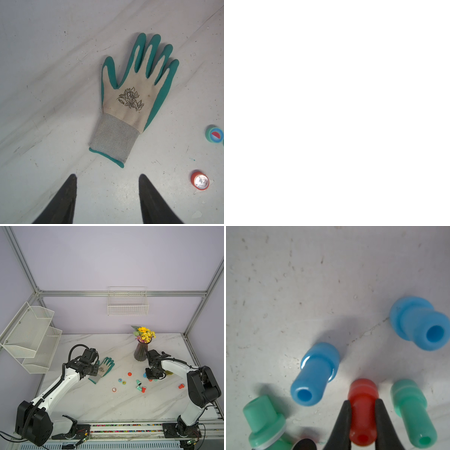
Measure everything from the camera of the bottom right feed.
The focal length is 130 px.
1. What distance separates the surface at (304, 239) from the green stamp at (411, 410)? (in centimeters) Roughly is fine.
13 cm
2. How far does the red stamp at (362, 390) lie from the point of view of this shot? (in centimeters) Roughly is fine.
10 cm
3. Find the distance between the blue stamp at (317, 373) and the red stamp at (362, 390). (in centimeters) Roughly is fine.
4 cm
